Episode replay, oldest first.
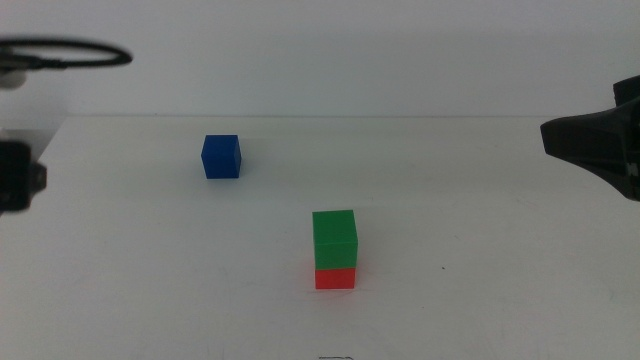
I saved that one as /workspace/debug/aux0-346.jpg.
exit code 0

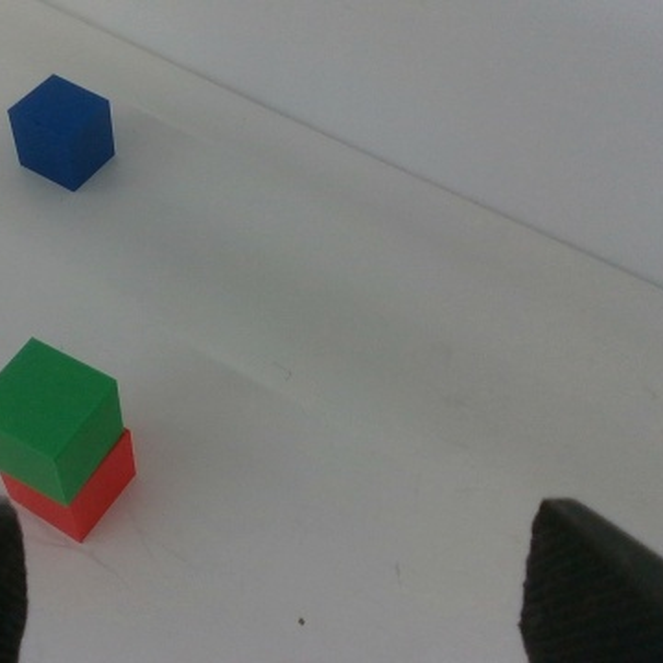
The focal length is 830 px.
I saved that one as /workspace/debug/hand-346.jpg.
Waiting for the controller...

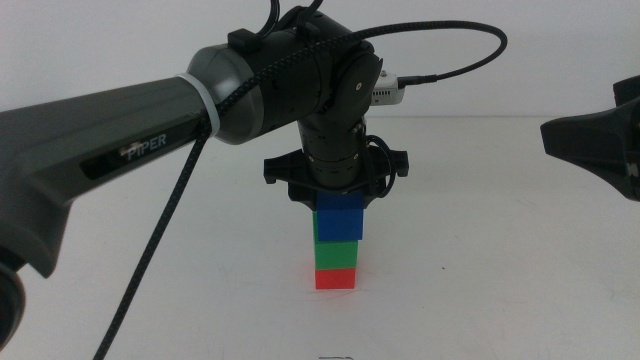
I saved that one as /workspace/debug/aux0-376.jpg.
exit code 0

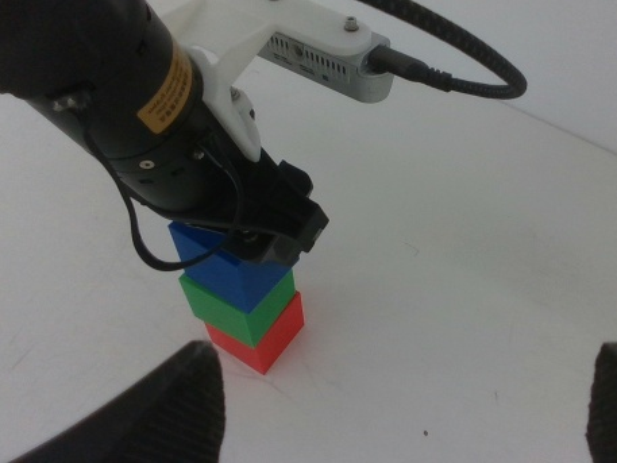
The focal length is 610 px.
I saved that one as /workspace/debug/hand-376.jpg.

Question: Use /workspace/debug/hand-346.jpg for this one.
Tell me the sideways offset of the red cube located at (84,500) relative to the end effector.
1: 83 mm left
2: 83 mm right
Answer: 1

